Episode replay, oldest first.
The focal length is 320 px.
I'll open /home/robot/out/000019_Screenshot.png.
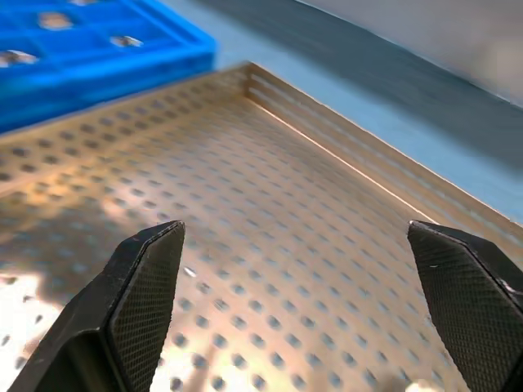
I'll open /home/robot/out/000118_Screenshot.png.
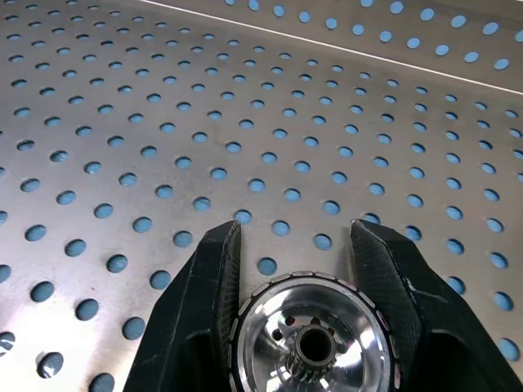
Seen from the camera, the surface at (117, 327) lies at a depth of 93 millimeters.
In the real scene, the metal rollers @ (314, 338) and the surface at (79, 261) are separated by 78 millimeters, point to point.
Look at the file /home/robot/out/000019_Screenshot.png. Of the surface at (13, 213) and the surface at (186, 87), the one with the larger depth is the surface at (186, 87).
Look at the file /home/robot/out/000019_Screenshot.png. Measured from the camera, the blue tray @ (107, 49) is 290 millimeters away.
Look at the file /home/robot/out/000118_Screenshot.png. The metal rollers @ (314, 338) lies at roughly 77 millimeters from the camera.
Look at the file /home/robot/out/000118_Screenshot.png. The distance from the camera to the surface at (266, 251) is 111 millimeters.
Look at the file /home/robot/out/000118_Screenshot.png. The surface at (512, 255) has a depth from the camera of 114 millimeters.
